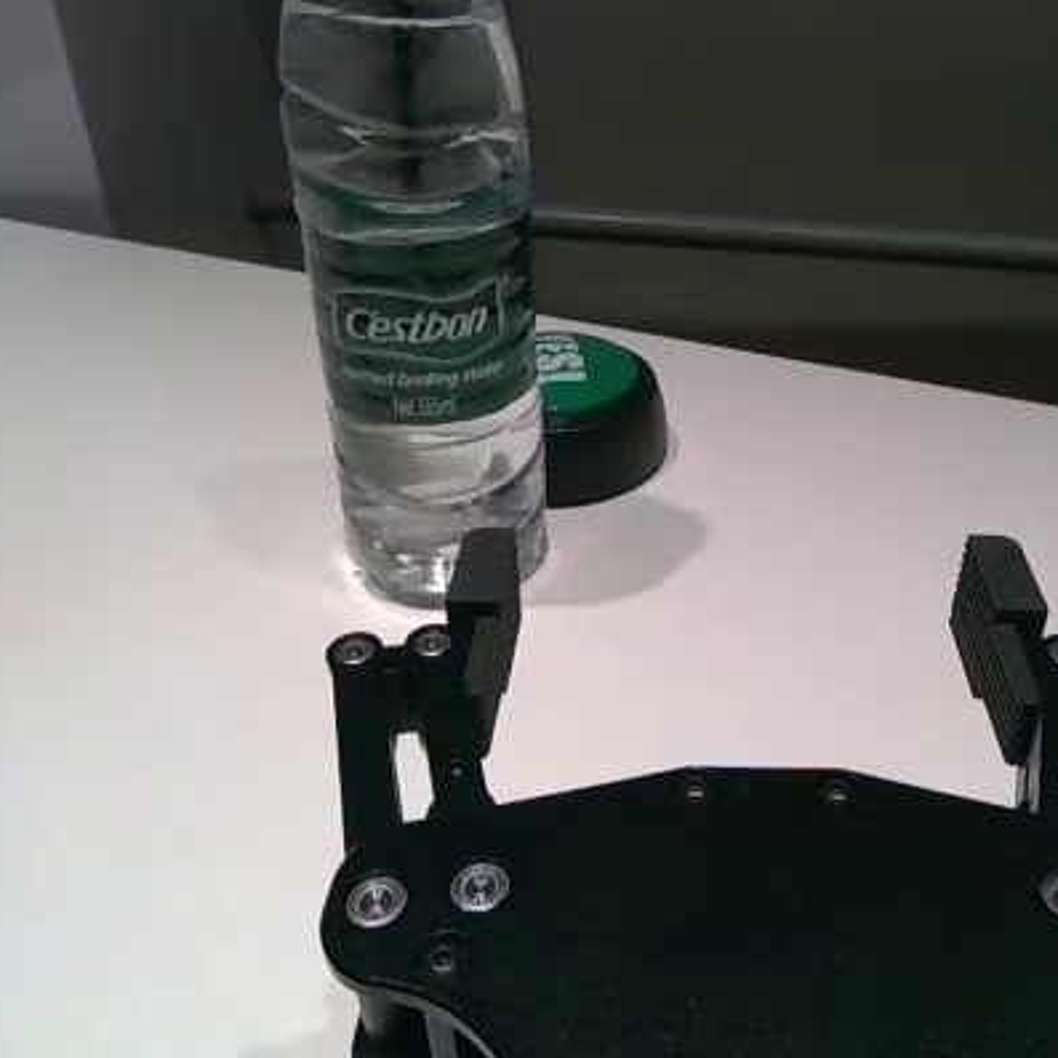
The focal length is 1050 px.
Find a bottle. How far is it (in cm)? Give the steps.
Position in the image: (406, 126)
Endpoints: (297, 203), (529, 170)
Size in pixels = √((529 - 297)² + (203 - 170)²) = 234 px
Real size ≈ 5.9 cm
Distance = focal length · real size / size in pixels = 1050 · 5.9 / 234 = 26.5 cm
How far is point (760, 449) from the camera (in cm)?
41.3
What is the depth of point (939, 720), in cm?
28.8
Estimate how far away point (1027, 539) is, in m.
0.36
